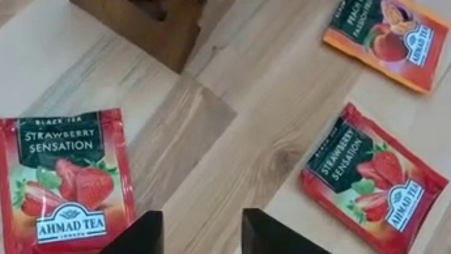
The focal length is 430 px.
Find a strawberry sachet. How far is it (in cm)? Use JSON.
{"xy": [366, 180], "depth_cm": 24.0}
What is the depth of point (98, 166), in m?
0.215
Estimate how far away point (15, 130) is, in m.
0.211
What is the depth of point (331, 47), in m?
0.264
